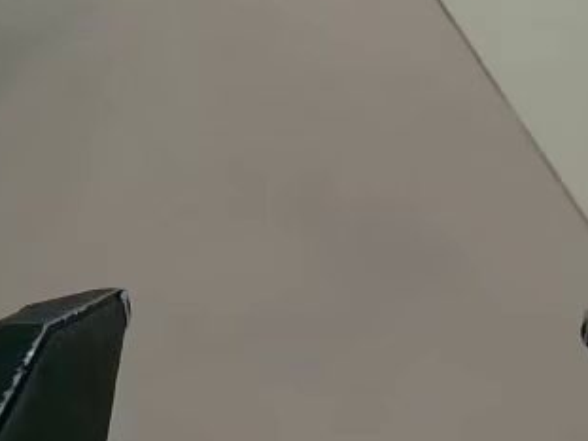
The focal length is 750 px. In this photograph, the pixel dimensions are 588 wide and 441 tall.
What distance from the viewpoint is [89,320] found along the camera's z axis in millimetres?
86

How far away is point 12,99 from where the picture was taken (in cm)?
29.1

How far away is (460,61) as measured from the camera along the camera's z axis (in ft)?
1.41

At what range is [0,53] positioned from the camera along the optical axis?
31.1cm

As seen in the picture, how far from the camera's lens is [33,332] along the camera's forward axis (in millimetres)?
74

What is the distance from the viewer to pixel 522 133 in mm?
386
